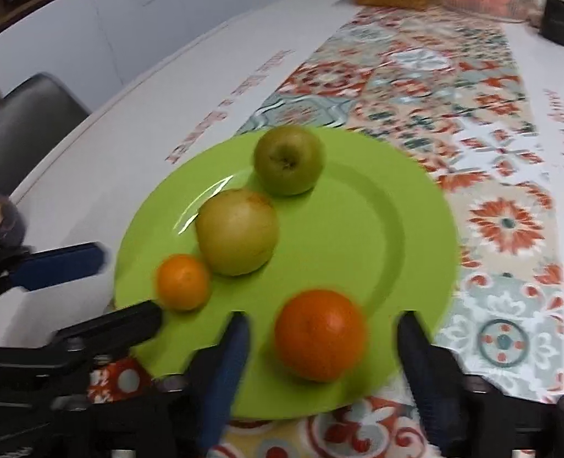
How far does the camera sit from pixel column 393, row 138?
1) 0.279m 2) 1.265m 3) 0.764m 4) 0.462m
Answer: 1) 0.279m
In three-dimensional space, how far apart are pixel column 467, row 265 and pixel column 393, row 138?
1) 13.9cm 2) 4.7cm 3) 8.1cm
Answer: 1) 13.9cm
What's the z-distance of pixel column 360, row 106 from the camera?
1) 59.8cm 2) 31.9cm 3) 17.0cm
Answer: 2) 31.9cm
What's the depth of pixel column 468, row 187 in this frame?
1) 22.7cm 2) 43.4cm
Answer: 1) 22.7cm
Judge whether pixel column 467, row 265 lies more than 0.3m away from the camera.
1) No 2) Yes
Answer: 1) No
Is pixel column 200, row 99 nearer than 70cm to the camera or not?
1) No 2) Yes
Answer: 2) Yes
